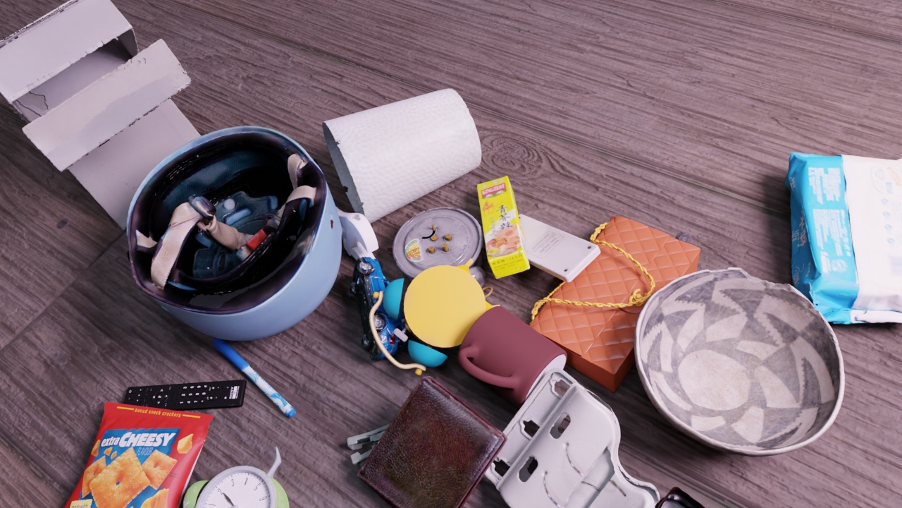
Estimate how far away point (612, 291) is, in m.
0.65
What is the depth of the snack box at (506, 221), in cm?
74.1
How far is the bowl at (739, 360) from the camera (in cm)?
60.3
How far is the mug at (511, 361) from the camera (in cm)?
63.3
